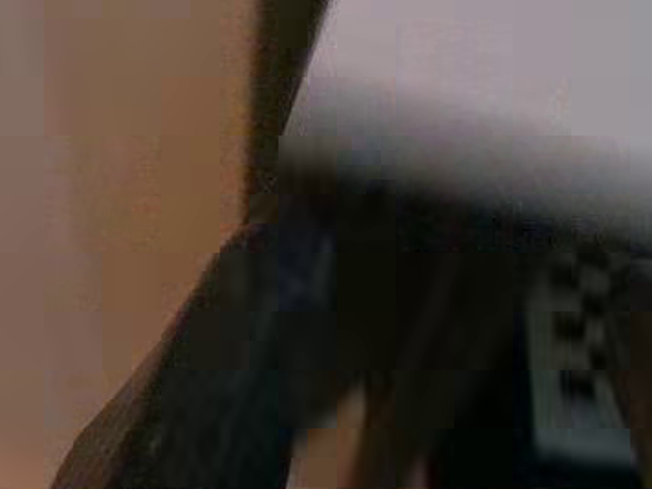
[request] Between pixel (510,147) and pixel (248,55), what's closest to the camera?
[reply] Pixel (510,147)
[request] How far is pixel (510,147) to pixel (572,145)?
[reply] Approximately 12 millimeters
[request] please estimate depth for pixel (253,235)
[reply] Approximately 92 millimeters
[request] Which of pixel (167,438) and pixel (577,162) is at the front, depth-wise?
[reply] Pixel (167,438)
